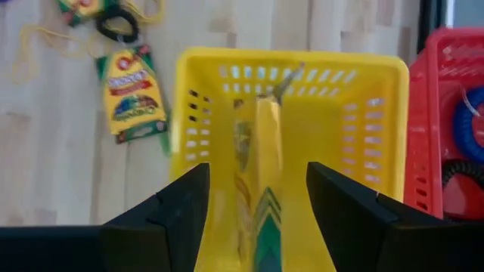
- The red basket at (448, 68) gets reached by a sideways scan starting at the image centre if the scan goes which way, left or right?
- right
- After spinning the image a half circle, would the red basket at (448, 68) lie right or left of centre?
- left
